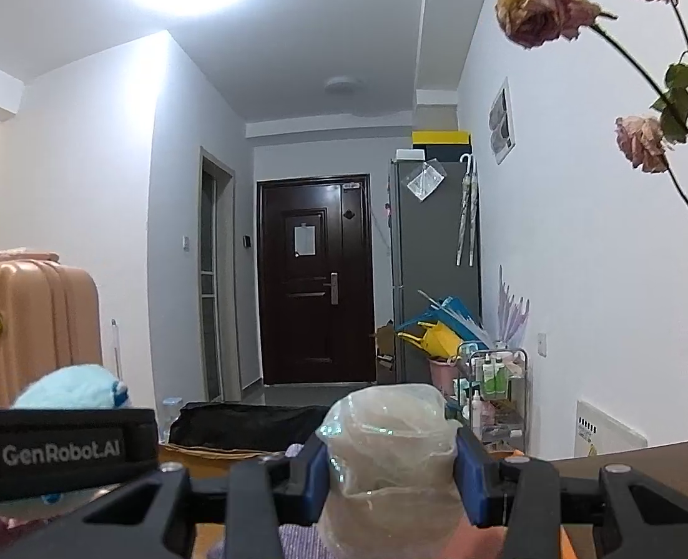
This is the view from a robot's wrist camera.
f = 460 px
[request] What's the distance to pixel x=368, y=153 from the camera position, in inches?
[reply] 183.5 inches
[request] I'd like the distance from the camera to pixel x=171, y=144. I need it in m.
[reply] 2.941 metres
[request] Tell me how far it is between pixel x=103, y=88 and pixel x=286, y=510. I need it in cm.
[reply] 338.2 centimetres
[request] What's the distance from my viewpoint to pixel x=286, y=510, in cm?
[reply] 8.9 centimetres
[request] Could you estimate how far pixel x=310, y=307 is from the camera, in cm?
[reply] 474.0 centimetres
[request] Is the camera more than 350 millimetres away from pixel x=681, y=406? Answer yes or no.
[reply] yes
